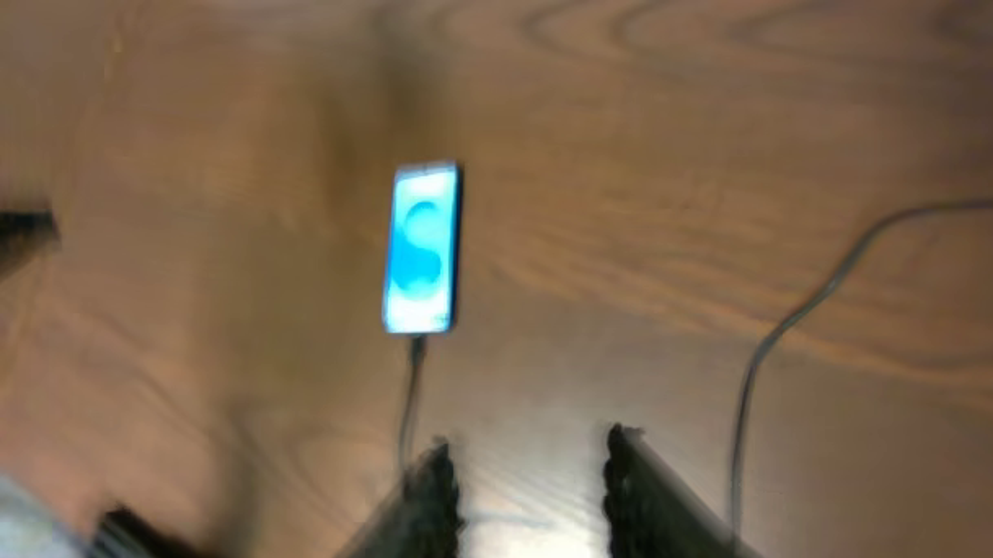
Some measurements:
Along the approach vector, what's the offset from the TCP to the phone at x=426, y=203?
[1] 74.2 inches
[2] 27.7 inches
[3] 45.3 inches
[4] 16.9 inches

4

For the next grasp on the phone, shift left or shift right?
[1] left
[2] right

1

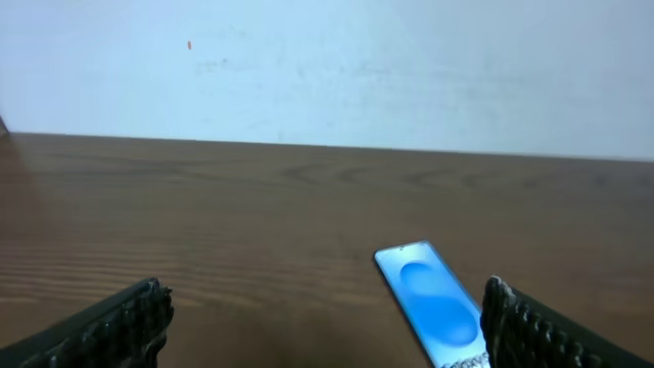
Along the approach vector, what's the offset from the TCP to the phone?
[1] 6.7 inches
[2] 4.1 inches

1

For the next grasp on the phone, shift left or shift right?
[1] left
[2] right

2

